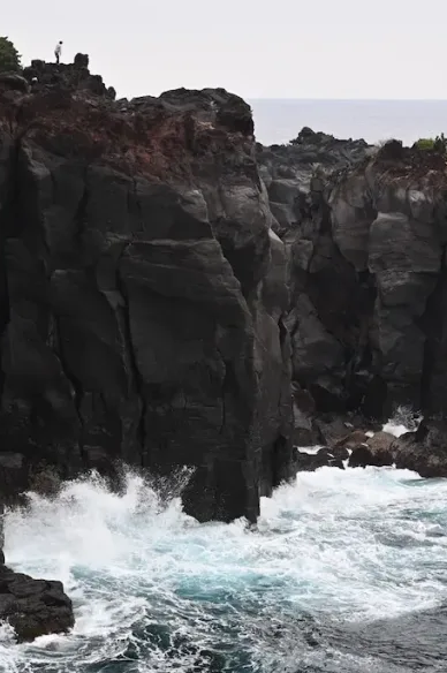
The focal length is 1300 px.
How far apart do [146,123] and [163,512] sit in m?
17.2

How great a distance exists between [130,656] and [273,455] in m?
21.6

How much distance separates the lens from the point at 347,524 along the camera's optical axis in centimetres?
5831

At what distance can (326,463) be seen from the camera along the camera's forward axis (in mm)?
69194

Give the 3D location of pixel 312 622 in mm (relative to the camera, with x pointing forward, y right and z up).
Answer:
(45512, 3134, -10048)

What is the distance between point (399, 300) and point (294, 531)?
22.9m

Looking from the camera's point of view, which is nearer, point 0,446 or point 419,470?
point 0,446

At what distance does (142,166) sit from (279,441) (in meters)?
15.0

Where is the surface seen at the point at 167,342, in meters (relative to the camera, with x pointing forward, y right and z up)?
(56.91, -2.44, -0.28)

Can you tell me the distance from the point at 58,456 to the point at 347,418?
26111mm

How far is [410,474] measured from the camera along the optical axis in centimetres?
6864

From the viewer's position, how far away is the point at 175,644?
4308 centimetres

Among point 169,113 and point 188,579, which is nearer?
point 188,579

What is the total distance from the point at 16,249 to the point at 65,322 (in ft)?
12.5

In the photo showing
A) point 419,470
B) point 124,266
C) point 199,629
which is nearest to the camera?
point 199,629

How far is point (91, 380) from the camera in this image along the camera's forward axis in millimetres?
56996

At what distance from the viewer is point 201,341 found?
56.8 meters

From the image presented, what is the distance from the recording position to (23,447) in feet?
186

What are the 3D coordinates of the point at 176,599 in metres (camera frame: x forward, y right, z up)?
(47.32, -1.70, -9.59)

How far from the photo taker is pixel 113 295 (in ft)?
186

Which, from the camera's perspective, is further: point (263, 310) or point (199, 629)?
point (263, 310)

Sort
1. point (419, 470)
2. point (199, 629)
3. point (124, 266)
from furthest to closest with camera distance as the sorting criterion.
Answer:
point (419, 470)
point (124, 266)
point (199, 629)

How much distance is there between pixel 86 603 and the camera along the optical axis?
4647 cm
